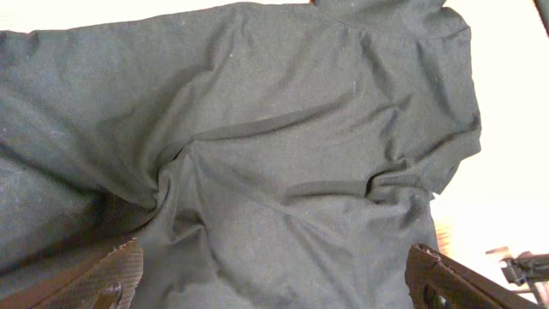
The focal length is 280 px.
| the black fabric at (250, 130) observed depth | 28.3 centimeters |
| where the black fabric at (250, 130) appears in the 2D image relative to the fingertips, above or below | Above |
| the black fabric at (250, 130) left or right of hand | Left |
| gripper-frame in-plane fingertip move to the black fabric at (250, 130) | Left: 2.5 centimeters, down: 2.9 centimeters |
